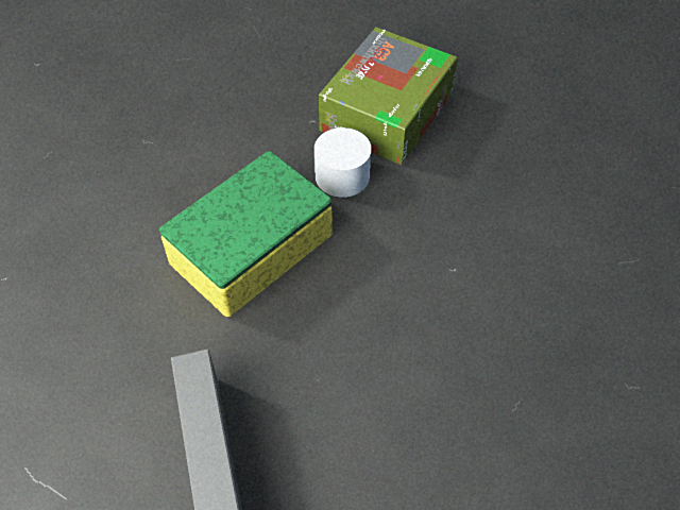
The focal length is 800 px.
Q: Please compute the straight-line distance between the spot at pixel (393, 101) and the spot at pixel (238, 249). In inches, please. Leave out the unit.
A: 6
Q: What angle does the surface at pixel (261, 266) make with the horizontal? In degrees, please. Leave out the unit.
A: 89
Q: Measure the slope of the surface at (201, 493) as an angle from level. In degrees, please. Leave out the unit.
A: 0
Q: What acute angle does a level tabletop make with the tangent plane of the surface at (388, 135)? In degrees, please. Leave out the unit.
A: 90
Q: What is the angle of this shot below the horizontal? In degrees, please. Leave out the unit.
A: 55
